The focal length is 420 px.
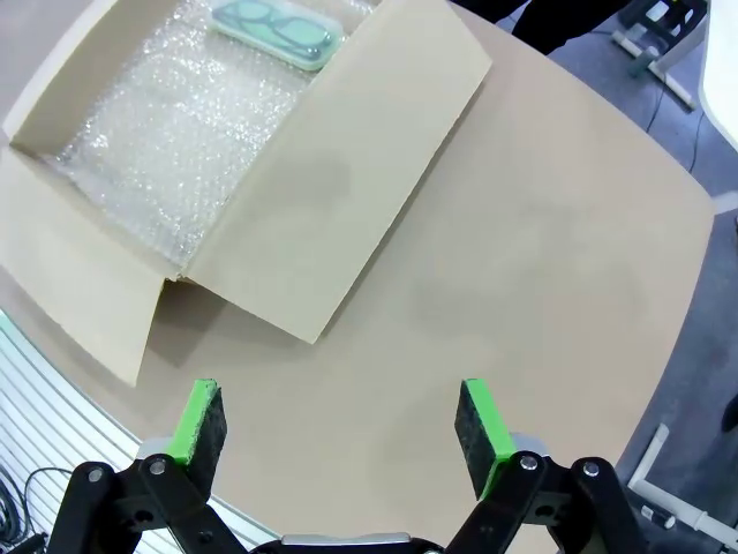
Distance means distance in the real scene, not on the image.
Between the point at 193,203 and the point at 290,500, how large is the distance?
0.300 metres

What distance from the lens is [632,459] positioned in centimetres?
118.1

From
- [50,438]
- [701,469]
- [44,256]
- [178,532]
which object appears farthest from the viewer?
[701,469]

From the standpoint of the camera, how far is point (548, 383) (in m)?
0.377

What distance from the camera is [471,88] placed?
36.6 cm

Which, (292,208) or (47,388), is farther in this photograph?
(47,388)

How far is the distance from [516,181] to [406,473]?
0.994 ft

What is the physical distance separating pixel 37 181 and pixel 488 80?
1.484 feet

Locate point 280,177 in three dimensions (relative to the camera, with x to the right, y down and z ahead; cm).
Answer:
(-6.5, -7.9, 29.5)

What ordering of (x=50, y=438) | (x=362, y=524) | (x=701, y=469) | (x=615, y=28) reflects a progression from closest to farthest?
(x=362, y=524)
(x=50, y=438)
(x=701, y=469)
(x=615, y=28)

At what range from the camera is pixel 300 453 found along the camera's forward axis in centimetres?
36.5

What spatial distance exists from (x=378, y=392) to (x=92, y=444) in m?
0.462

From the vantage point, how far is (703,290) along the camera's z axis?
4.035 ft

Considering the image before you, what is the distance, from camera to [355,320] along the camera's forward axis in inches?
14.76

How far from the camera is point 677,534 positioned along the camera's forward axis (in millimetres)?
1029

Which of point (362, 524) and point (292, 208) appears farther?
point (362, 524)

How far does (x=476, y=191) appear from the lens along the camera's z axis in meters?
0.389

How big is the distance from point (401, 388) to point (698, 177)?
1650 mm

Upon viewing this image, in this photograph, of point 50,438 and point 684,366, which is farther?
point 684,366

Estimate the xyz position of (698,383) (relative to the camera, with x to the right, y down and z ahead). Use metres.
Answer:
(1.242, 0.374, 1.203)

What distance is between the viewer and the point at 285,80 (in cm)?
38.4

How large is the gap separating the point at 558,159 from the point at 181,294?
1.326 ft

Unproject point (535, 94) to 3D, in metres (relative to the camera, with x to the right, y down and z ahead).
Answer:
(0.182, -0.210, 0.403)
